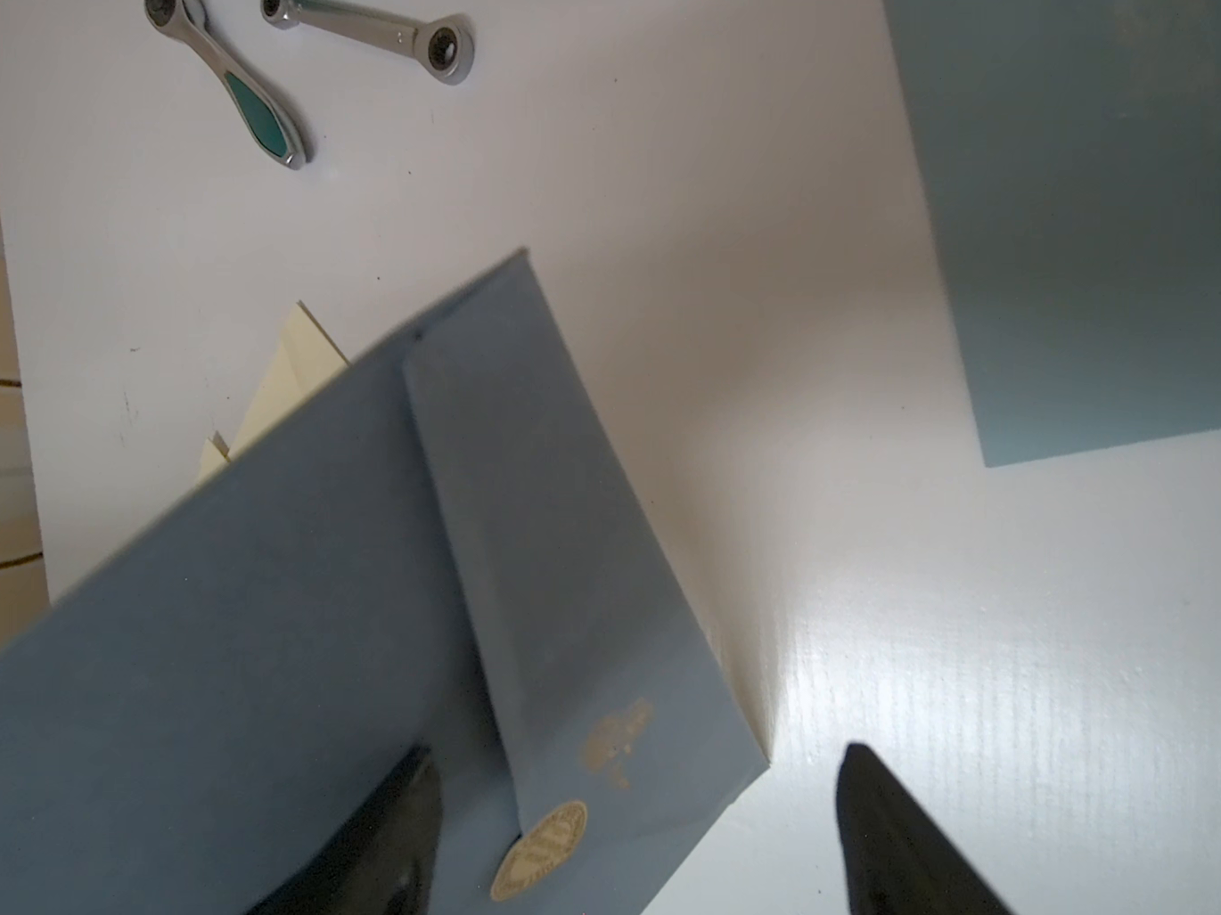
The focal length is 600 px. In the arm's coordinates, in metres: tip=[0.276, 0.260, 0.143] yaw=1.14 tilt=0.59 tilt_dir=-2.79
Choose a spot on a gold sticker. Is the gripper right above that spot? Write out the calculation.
Gold sticker: pixel (553, 843)
Where the gripper would land: (793, 574)
Error right in the picture ≈ -0.029 m
Error up in the picture ≈ -0.031 m
Picture right, in the arm's axes = (cos(yaw), sin(yaw)) = (cos(1.14), sin(1.14)) = (0.418, 0.909)
Picture up, in the arm's axes = (-sin(yaw), cos(yaw)) = (-0.909, 0.418)
Move = error right · picture right + error up · picture up = -0.029 · (0.418, 0.909) + (-0.031) · (-0.909, 0.418) = (0.016, -0.039) m
New position = tip + move = (0.276, 0.260) + (0.016, -0.039) = (0.292, 0.221) m
Length of the move = √(0.016² + (-0.039)²) = 0.042 m
Lined up (within 0.02 m)? 0.042 ≥ 0.02, so no
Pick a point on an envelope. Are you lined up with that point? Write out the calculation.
Envelope: pixel (72, 757)
Where the gripper would land: (793, 574)
Error right in the picture ≈ -0.041 m
Error up in the picture ≈ 0.022 m (measured parallel to the ground, though from here the point appears below the landing spot)
Picture right, in the arm's axes = (cos(yaw), sin(yaw)) = (cos(1.14), sin(1.14)) = (0.418, 0.909)
Picture up, in the arm's axes = (-sin(yaw), cos(yaw)) = (-0.909, 0.418)
Move = error right · picture right + error up · picture up = -0.041 · (0.418, 0.909) + 0.022 · (-0.909, 0.418) = (-0.037, -0.028) m
New position = tip + move = (0.276, 0.260) + (-0.037, -0.028) = (0.239, 0.232) m
Length of the move = √((-0.037)² + (-0.028)²) = 0.046 m
Lined up (within 0.02 m)? 0.046 ≥ 0.02, so no
